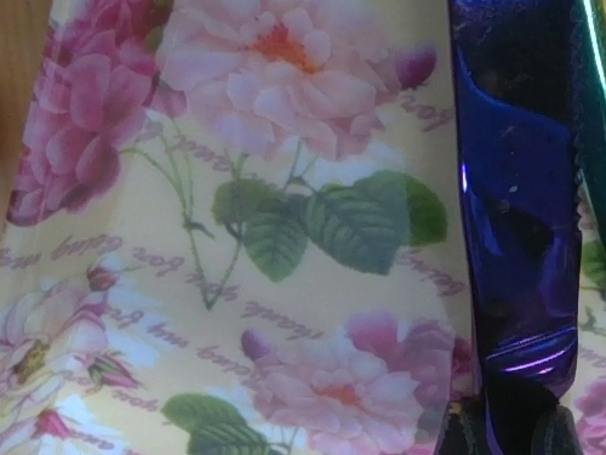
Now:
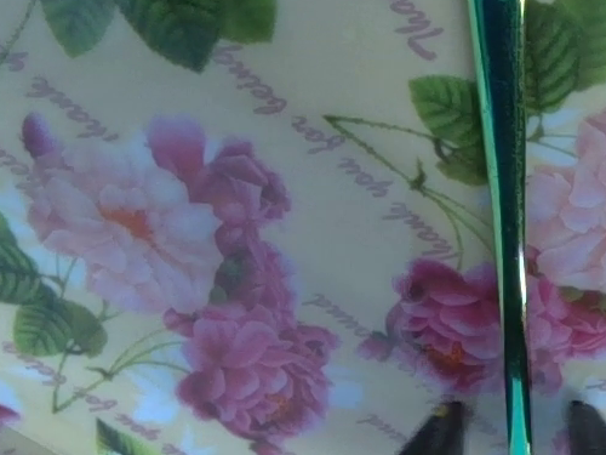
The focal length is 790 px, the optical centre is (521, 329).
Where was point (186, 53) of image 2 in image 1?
[372, 263]
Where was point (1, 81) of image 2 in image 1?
[220, 310]
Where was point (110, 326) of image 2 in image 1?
out of view
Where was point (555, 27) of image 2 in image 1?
out of view
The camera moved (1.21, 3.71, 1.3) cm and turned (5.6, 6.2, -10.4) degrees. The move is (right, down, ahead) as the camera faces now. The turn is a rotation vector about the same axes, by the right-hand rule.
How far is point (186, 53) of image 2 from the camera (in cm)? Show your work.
Match in image 1: (372, 263)
Lens distortion: small
With the camera's turn undone = (372, 263) rotated by (-5.6, -6.2, 10.4) degrees = (290, 305)
Shift in y = 305 − 53 = 252 px
Pixels from centre = 305 − 329 = -24 px
Depth = (focal length × move down − pixels from centre × move ahead) / shift = (790 × 3.71 − (-24) × 1.3) / 252 = (2930.9 − (-31.2)) / 252 = 2962.1 / 252 = 11.8 cm
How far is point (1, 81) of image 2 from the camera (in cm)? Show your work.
Match in image 1: (220, 310)
Lens distortion: too large to triangulate
Estimated depth ≈ 12.0 cm
